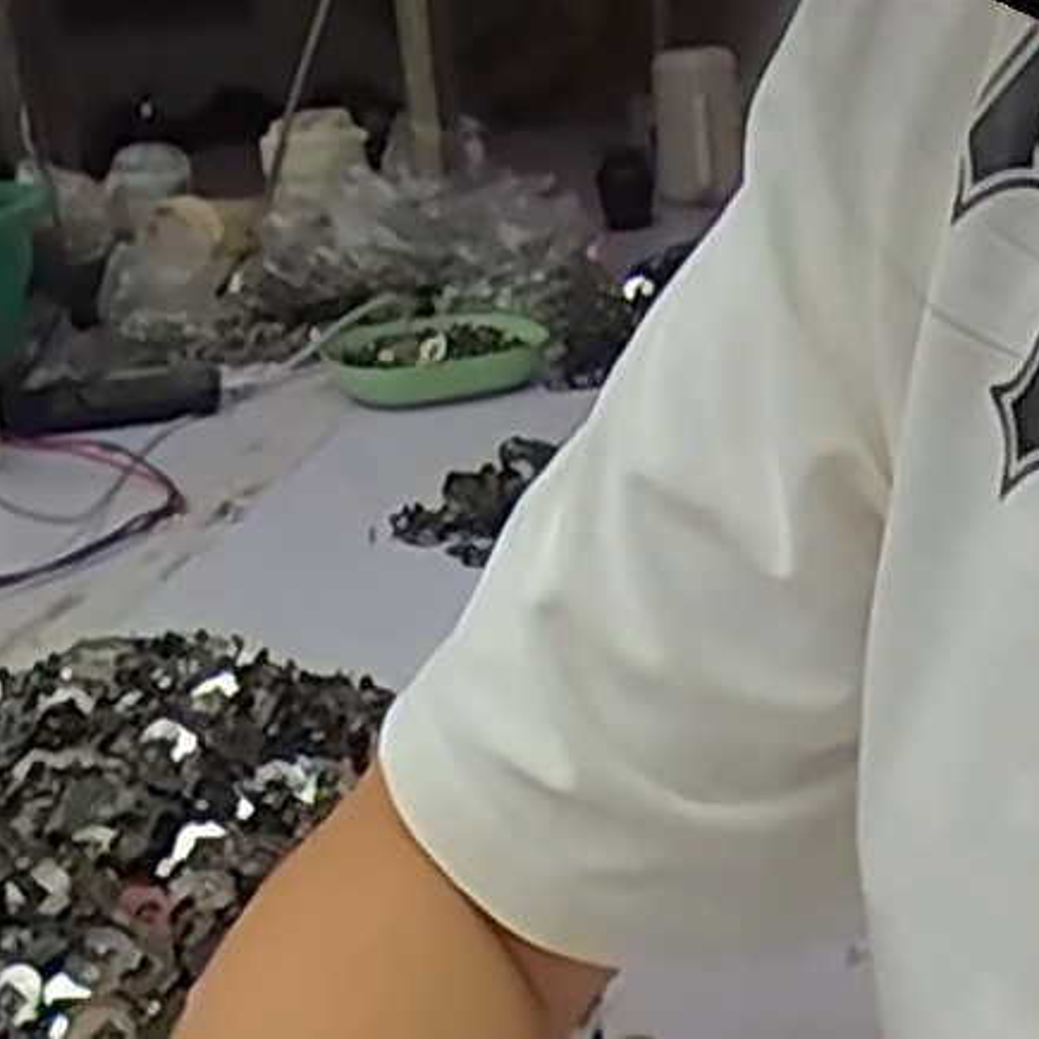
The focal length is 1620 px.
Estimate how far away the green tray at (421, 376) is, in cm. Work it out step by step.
Endpoints: (322, 355), (547, 333)
Actual size ~ 14.9 cm
Apparent size = sqrt((547 - 322)**2 + (355 - 333)**2) = 226 px
Depth = focal length * actual size / apparent size = 1620 * 14.9 / 226 = 106.8 cm
